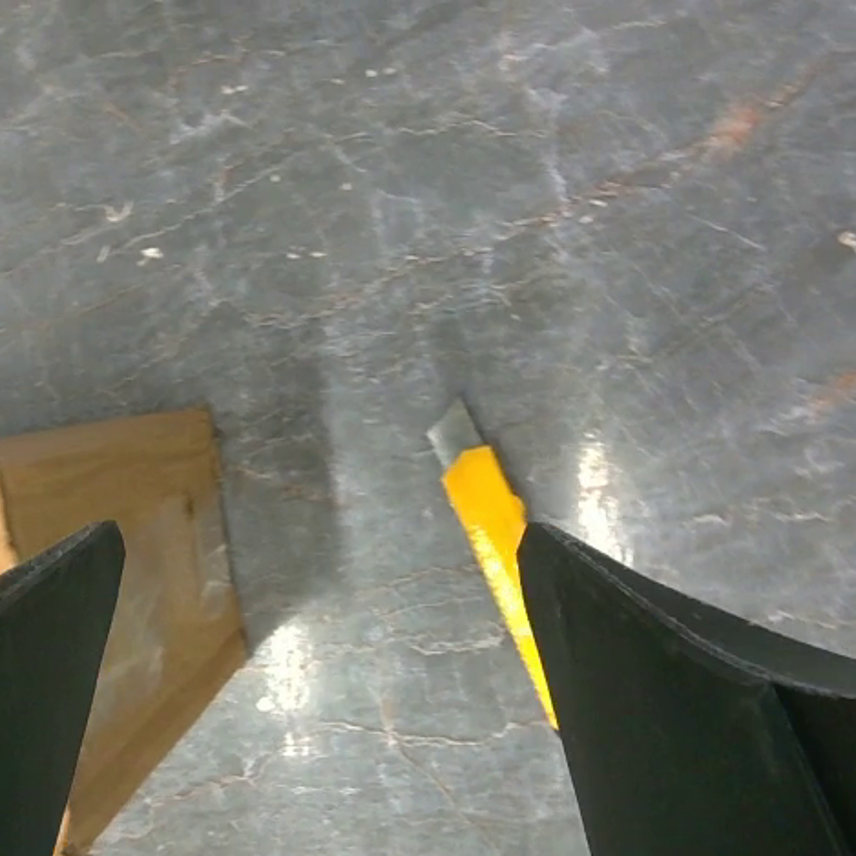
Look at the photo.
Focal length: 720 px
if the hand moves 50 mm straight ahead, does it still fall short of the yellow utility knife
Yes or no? Yes.
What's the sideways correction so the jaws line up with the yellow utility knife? Right by 63 mm.
